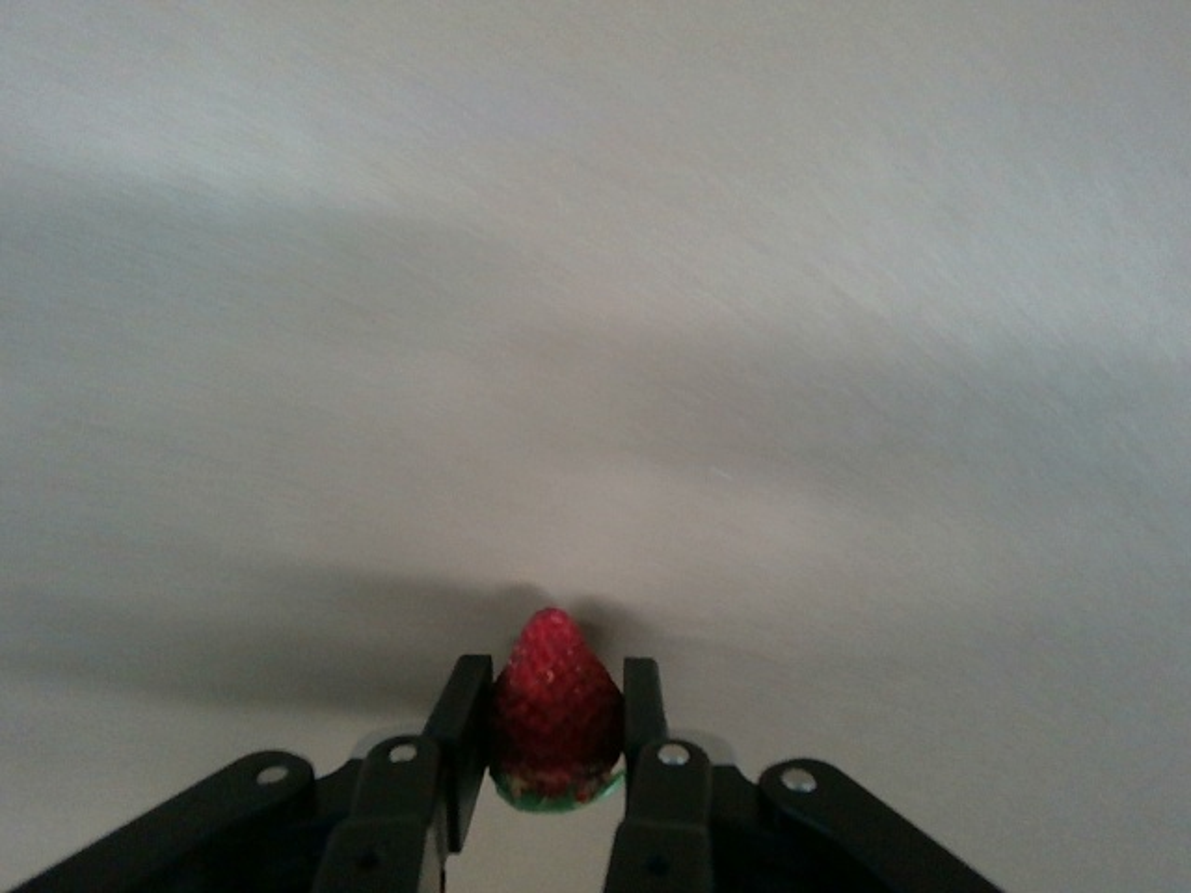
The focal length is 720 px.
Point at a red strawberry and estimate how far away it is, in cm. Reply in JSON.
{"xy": [551, 706], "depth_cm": 14.3}
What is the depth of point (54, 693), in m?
0.169
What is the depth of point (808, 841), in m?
0.100
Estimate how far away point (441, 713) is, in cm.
13.4
